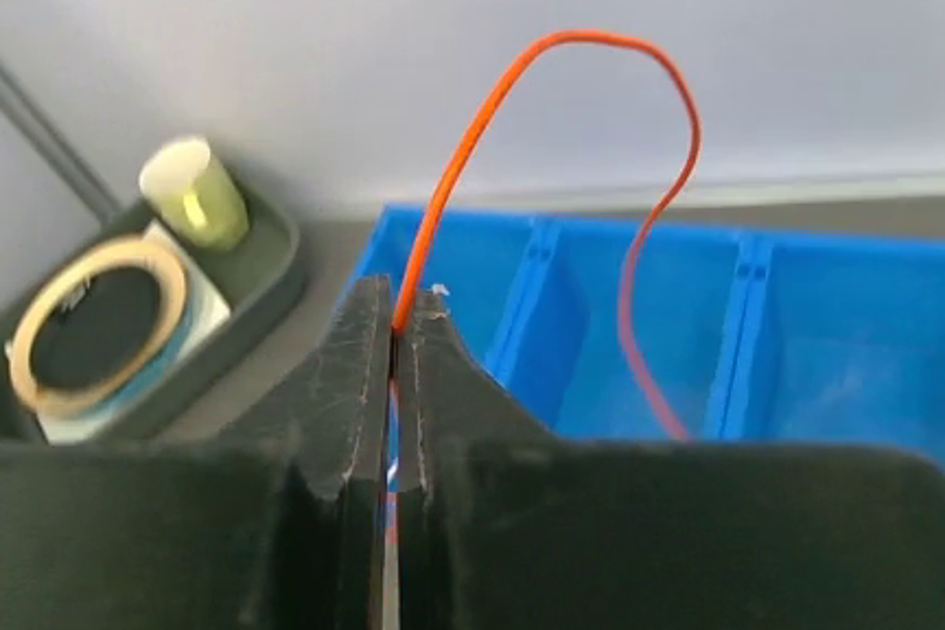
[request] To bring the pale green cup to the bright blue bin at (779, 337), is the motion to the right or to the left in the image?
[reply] Right.
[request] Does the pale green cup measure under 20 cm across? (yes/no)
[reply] Yes.
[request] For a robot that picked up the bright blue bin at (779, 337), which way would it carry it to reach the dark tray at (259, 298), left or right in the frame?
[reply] Left.
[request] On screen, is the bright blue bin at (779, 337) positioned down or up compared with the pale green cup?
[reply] Down.
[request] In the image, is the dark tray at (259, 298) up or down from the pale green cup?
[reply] Down.
